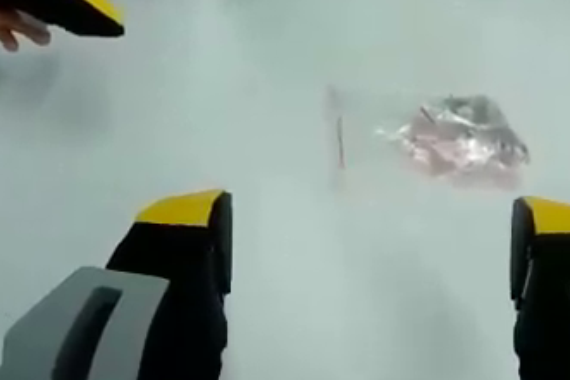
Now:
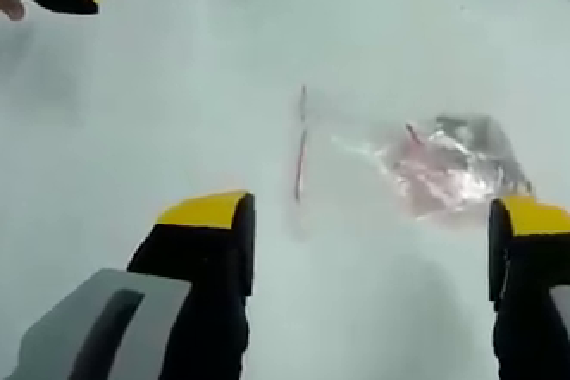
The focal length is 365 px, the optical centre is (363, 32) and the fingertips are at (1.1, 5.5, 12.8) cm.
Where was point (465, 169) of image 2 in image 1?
[470, 138]
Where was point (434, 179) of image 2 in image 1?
[445, 147]
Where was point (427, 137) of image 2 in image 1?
[436, 116]
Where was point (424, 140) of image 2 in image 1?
[434, 118]
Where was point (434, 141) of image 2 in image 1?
[443, 119]
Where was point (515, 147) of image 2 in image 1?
[512, 120]
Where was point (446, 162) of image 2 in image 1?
[454, 133]
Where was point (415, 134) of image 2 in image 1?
[428, 114]
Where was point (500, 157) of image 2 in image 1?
[498, 127]
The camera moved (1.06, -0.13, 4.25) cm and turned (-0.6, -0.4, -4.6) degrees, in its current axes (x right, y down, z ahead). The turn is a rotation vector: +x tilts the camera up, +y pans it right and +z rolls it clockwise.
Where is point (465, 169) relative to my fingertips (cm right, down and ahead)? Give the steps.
Match in image 1: (470, 138)
Lens distortion: too large to triangulate
Depth ≈ 17.6 cm
Right of the camera ≈ 5.4 cm
Down from the camera ≈ 7.2 cm
From the fingertips = (right, down, depth) - fingertips = (5.4, 7.2, 17.6) - (1.1, 5.5, 12.8) = (4.3, 1.7, 4.8) cm
Would closing now pinch that exact spot? no
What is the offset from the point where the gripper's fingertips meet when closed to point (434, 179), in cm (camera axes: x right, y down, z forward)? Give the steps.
Match in image 1: (445, 147)
Lens distortion: too large to triangulate
Depth ≈ 17.8 cm
Right of the camera ≈ 3.8 cm
Down from the camera ≈ 7.7 cm
From the fingertips = (right, down, depth) - fingertips = (3.8, 7.7, 17.8) - (1.1, 5.5, 12.8) = (2.7, 2.2, 5.0) cm
Would closing now pinch that exact spot? no
